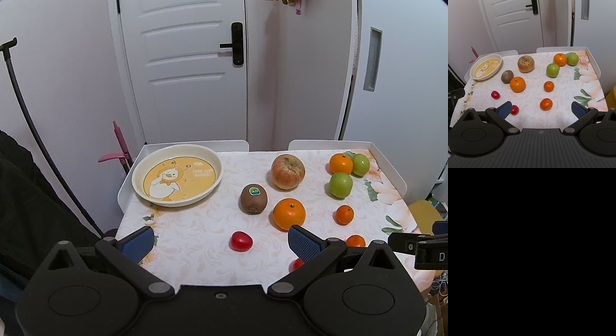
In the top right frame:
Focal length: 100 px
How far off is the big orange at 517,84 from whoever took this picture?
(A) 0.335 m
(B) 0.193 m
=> A
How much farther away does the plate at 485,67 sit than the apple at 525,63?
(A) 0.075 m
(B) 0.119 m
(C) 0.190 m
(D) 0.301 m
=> B
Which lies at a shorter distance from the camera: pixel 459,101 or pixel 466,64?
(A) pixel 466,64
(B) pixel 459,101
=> B
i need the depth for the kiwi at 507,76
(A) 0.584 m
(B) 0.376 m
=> B
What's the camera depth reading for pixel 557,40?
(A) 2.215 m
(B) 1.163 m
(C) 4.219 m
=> B
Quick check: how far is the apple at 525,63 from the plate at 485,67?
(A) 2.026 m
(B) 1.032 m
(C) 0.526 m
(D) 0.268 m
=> D
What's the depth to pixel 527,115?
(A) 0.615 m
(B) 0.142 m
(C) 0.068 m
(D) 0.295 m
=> D
